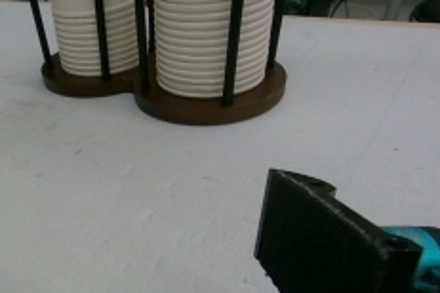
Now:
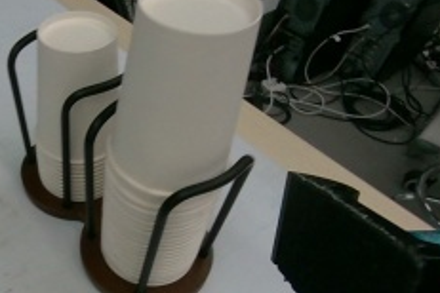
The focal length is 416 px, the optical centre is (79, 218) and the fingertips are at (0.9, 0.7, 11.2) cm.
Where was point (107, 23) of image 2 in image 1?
out of view
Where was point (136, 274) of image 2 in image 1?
[218, 84]
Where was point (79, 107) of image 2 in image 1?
out of view
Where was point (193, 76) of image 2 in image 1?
out of view
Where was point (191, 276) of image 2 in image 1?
[270, 80]
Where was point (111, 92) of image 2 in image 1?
out of view
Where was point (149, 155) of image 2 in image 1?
out of view
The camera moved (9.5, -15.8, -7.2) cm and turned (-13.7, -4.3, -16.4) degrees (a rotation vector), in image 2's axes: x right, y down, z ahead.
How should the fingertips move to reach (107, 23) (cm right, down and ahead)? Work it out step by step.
Same point in image 1: out of view, so can't triangulate
Depth by eye ≈ 29.0 cm
Right of the camera = (x - centre x) * depth / focal length = (107 - 79) * 29.0 / 416 = 2.0 cm
Down from the camera = (y - centre y) * depth / focal length = (23 - 218) * 29.0 / 416 = -13.6 cm
From the fingertips = (right, down, depth) - fingertips = (2.0, -13.6, 29.0) - (0.9, 0.7, 11.2) = (1.1, -14.3, 17.8) cm
Is that point where the fingertips would close? no
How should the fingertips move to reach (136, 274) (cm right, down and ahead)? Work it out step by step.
Same point in image 1: (218, 84)
Lens distortion: small
Corrected for the turn = (218, 84) rotated by (13.7, 4.3, 16.4) degrees = (323, 16)
Parallax in y = 16 - 274 = -258 px
Pixels from centre = 16 - 218 = -202 px
Depth = (focal length * move down - pixels from centre * move ahead) / parallax = (416 * (-15.8) - (-202) * (-7.2)) / (-258) = (-6572.8 - 1454.4) / (-258) = -8027.2 / (-258) = 31.1 cm
Right of the camera = (x - centre x) * depth / focal length = (136 - 79) * 31.1 / 416 = 4.3 cm
Down from the camera = (y - centre y) * depth / focal length = (274 - 218) * 31.1 / 416 = 4.2 cm
From the fingertips = (right, down, depth) - fingertips = (4.3, 4.2, 31.1) - (0.9, 0.7, 11.2) = (3.4, 3.5, 19.9) cm
Is that point where the fingertips would close? no
